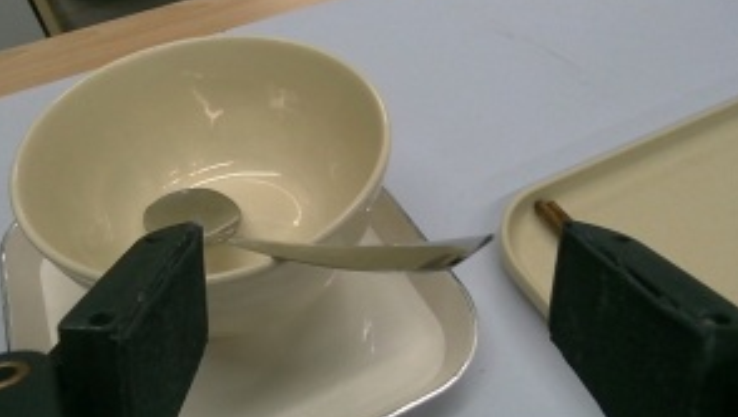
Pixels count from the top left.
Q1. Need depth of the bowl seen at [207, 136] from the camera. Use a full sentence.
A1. From the viewpoint of this photo, the bowl seen at [207, 136] is 227 millimetres away.

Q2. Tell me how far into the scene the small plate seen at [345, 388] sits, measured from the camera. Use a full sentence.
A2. The estimated depth of the small plate seen at [345, 388] from the camera is 185 millimetres.

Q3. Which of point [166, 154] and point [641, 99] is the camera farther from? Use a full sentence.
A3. Between point [166, 154] and point [641, 99], the greater distance from the camera belongs to point [641, 99].

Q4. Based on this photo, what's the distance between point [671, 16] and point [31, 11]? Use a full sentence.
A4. The direct distance between point [671, 16] and point [31, 11] works out to 1269 millimetres.

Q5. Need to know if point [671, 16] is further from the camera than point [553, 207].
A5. Yes

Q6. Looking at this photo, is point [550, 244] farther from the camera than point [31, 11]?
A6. No

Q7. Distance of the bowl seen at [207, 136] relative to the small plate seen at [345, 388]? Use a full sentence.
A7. Measured in 3D, the distance from the small plate seen at [345, 388] to the bowl seen at [207, 136] is 118 millimetres.

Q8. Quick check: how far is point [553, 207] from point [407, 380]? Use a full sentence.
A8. Point [553, 207] and point [407, 380] are 100 millimetres apart.

